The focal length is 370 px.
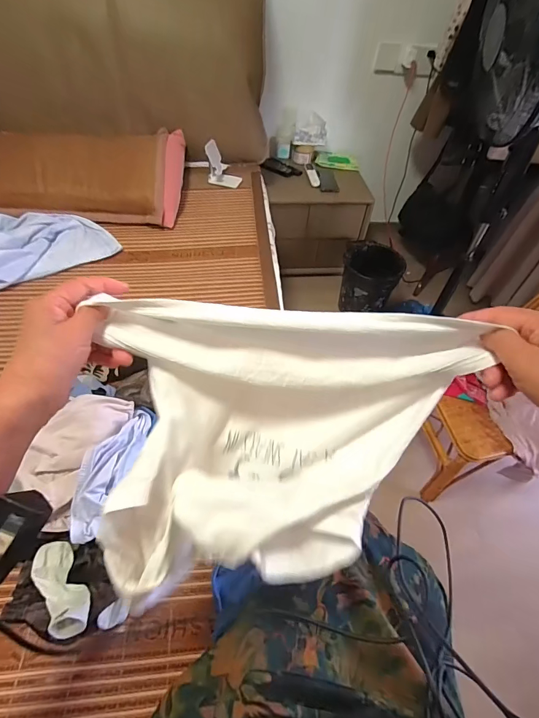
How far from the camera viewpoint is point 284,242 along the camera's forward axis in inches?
62.80

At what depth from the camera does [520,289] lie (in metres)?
1.597

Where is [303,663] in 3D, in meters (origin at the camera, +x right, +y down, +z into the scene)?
(0.041, 0.365, 0.442)

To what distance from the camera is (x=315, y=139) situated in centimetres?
160.2

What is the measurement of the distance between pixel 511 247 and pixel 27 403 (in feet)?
6.004

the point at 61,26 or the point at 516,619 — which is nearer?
the point at 516,619

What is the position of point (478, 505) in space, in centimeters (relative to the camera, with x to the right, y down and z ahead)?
(63.8, 44.9, 112.5)

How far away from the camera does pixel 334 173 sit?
1606 millimetres

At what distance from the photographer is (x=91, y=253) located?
104.5 cm

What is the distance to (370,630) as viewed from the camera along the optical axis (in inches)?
18.85

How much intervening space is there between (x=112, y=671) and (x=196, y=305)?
1.705 feet

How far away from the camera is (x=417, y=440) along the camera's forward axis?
1.147 meters

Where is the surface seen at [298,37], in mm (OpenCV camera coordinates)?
(108, -1194, 1367)

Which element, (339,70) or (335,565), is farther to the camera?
(339,70)

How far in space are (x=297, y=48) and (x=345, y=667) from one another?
1817mm

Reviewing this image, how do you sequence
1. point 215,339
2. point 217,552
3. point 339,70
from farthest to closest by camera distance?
1. point 339,70
2. point 215,339
3. point 217,552

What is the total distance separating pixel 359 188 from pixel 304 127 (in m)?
0.369

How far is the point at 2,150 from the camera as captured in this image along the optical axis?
42.57 inches

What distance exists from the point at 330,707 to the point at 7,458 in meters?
0.427

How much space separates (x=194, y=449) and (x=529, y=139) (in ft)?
3.740

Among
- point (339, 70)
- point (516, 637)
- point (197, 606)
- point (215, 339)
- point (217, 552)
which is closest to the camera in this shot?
point (217, 552)

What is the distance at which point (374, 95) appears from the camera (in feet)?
5.037

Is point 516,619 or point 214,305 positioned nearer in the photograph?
point 214,305
